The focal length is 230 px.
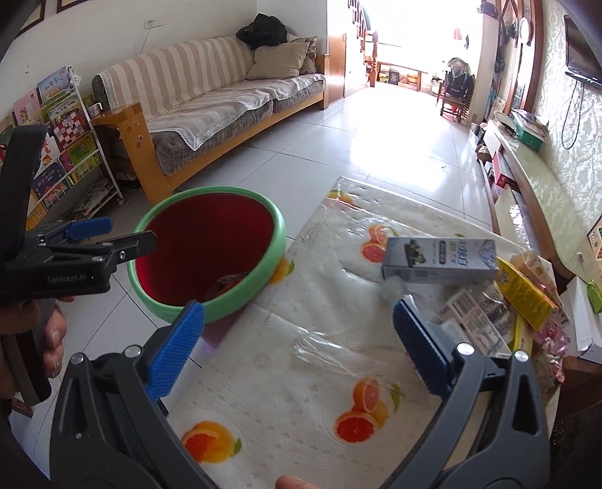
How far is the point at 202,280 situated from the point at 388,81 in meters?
4.858

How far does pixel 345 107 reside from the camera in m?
2.152

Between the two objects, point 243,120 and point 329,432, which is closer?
point 329,432

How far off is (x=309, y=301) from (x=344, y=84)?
2832mm

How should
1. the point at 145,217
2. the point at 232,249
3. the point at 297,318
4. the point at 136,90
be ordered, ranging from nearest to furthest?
the point at 297,318, the point at 145,217, the point at 232,249, the point at 136,90

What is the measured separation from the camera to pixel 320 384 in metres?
0.200

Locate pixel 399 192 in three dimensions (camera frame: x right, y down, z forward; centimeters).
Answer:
(53.3, -23.2, 113.5)

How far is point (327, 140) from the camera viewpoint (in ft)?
5.070

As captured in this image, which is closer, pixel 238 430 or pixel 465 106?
pixel 238 430

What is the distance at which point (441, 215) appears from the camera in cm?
36.7

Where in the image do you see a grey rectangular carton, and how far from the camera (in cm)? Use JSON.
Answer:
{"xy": [440, 260], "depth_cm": 23.0}

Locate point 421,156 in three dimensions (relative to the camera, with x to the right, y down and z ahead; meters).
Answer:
(0.881, -0.572, 1.432)

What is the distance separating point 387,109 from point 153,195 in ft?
8.078

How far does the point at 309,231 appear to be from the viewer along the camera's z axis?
34.3cm

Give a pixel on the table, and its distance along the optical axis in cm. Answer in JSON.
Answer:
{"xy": [286, 380], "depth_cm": 20.4}

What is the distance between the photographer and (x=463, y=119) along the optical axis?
2.150m

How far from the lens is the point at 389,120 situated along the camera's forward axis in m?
1.930

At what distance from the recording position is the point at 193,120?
916 mm

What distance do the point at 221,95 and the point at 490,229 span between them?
1.791 metres
